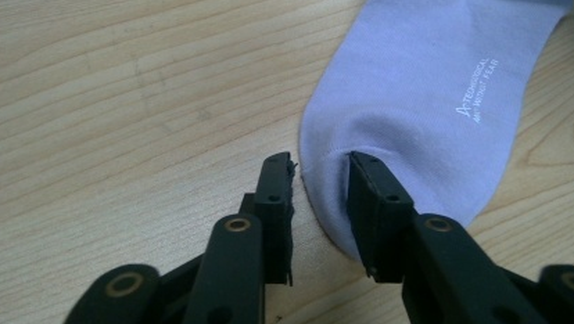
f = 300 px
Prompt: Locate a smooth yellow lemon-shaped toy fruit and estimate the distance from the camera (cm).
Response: Not found

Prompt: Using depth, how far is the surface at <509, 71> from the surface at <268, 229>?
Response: Approximately 13 centimeters

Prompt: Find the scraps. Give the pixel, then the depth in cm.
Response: Not found

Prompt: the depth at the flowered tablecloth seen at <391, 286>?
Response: Not in this picture

